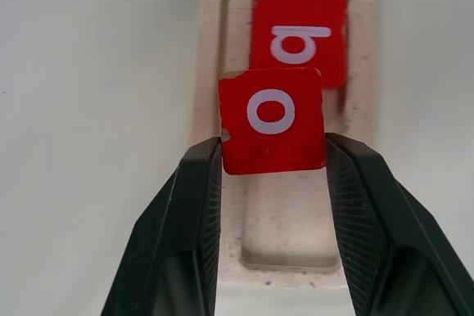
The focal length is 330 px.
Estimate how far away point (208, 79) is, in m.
0.116
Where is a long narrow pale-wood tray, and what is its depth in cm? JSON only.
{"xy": [277, 242], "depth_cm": 11.1}
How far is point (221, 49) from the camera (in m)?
0.116
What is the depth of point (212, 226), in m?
0.072
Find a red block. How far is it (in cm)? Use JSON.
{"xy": [270, 106], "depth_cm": 9.6}
